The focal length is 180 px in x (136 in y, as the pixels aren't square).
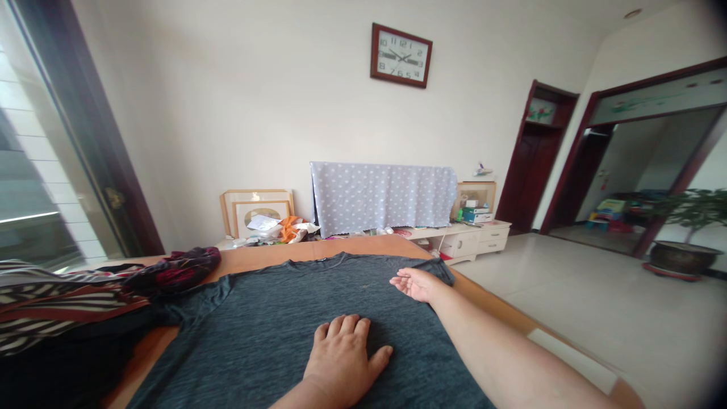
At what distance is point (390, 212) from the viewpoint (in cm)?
159.6

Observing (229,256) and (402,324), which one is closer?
(402,324)

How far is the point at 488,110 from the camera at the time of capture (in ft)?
6.162

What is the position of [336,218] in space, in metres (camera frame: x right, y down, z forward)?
(-0.230, 0.094, 1.460)

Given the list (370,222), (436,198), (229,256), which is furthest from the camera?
(436,198)

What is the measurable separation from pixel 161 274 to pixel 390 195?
1.330 meters

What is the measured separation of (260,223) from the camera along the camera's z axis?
143.3 centimetres

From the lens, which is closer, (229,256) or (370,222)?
(229,256)

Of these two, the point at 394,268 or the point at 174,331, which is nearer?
the point at 174,331

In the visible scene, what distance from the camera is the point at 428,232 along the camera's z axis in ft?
5.569

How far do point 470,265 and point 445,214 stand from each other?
0.882 meters

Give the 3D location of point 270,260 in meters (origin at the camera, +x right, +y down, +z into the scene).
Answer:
(-0.350, 0.248, 0.672)

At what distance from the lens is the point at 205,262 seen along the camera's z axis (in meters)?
0.606

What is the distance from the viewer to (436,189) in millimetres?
1690

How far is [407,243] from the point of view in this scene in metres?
0.833

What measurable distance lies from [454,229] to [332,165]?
1.431 meters

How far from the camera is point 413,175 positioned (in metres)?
1.549

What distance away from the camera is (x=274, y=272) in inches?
23.00

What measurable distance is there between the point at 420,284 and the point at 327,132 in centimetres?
178.0

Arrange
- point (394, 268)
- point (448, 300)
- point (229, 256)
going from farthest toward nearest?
1. point (229, 256)
2. point (394, 268)
3. point (448, 300)

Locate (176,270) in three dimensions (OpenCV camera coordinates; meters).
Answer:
(-0.555, 0.239, 0.535)

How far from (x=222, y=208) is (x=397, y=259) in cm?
150.8

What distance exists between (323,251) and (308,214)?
2.830ft
